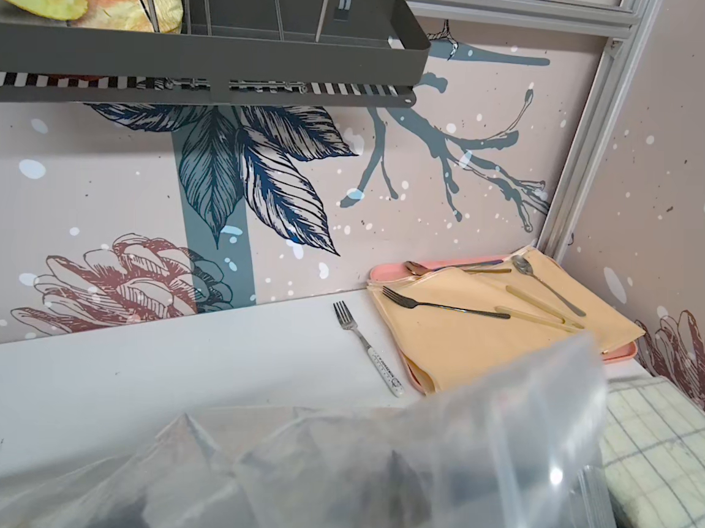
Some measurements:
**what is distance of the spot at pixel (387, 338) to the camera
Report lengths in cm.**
Somewhere near 60.5 cm.

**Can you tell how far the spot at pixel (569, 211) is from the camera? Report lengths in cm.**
Somewhere near 75.3 cm.

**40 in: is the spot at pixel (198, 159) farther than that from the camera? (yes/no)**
no

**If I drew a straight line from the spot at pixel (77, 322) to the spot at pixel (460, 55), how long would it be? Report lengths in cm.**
It's about 65.1 cm.

